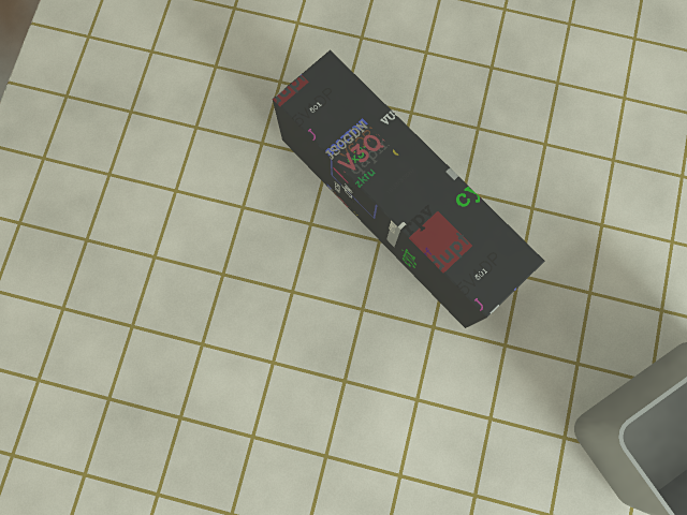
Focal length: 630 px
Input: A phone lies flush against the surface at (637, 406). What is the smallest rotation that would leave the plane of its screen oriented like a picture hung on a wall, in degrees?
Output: 1°
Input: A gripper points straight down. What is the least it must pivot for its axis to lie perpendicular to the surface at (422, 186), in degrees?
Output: 0°
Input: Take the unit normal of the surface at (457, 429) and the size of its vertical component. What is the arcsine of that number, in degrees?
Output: 90°
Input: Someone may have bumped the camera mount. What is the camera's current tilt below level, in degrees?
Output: 78°
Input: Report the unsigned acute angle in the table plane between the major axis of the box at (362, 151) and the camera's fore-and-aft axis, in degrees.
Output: 43°
